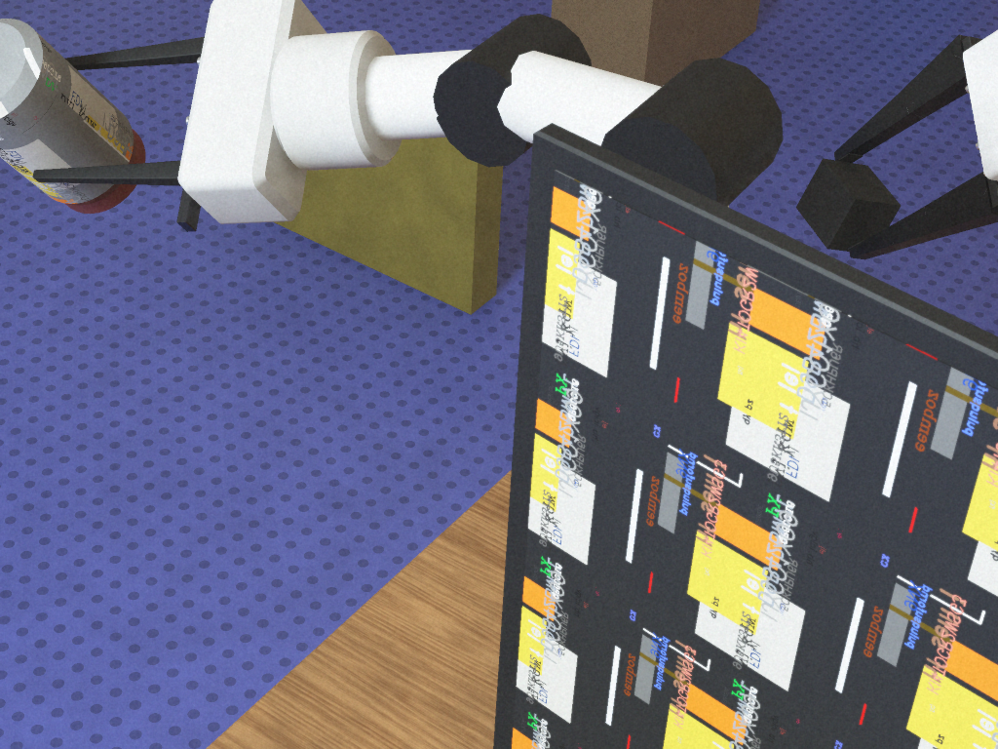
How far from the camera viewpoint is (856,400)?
473mm

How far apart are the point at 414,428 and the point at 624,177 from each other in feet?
5.763

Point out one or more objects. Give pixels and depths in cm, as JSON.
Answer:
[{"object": "jar", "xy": [59, 121], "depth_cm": 93.3}]

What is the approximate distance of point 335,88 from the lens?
872 millimetres

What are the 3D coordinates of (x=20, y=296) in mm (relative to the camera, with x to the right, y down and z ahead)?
(-641, -104, 2414)

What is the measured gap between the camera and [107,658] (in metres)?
1.924

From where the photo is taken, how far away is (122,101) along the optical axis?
2.818 m

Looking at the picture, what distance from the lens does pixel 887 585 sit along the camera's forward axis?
49.6 cm

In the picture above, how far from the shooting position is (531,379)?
56.0cm

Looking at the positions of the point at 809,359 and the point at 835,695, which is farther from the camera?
the point at 835,695

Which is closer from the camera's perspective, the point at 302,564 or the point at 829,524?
the point at 829,524

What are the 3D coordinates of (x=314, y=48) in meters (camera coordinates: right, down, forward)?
(-0.091, -0.160, 0.886)

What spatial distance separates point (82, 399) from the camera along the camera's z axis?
225.5 cm

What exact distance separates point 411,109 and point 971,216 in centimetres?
32.5

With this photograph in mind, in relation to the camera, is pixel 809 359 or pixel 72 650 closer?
pixel 809 359

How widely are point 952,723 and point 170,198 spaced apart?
2222 millimetres

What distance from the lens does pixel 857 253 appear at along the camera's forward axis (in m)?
1.075

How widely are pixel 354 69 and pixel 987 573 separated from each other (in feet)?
1.611
